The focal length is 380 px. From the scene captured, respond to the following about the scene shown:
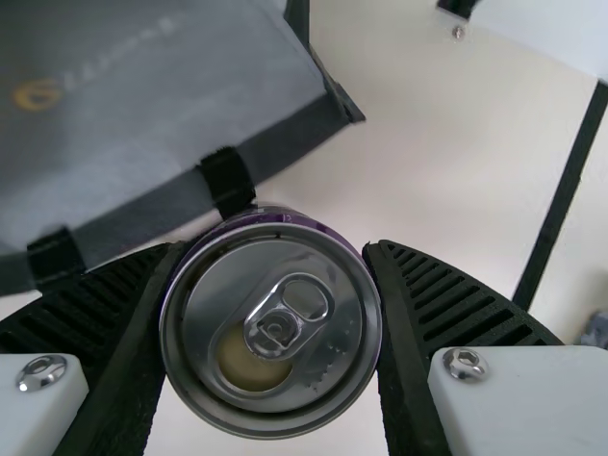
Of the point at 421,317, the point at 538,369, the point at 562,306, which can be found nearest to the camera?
the point at 538,369

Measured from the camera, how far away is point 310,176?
38.4cm

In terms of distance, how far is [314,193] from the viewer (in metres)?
0.381

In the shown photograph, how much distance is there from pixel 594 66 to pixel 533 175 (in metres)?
0.138

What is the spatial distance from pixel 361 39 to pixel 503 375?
0.420 meters

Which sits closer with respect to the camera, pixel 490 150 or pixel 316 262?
pixel 316 262

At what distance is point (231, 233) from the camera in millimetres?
94

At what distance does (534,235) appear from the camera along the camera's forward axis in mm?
378

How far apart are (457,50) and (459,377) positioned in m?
0.436

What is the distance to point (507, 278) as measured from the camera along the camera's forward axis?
0.371 m

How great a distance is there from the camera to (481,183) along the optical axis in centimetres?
38.6

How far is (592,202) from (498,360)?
16.49 inches

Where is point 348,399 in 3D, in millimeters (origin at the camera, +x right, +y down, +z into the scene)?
(11, 44, 96)

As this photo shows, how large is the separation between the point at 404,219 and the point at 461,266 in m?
0.072

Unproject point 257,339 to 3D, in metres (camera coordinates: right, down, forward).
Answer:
(-0.011, 0.027, 0.092)

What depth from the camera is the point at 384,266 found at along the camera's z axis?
0.105m

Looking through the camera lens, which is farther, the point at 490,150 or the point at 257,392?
the point at 490,150

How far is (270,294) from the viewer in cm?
9.3

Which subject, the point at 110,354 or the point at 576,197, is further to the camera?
the point at 576,197

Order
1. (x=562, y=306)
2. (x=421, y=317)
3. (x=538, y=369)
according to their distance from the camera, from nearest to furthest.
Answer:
1. (x=538, y=369)
2. (x=421, y=317)
3. (x=562, y=306)

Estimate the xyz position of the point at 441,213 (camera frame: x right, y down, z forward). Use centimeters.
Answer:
(13.8, -1.5, 38.0)

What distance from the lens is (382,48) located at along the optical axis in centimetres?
41.0

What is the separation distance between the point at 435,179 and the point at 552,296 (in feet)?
0.533
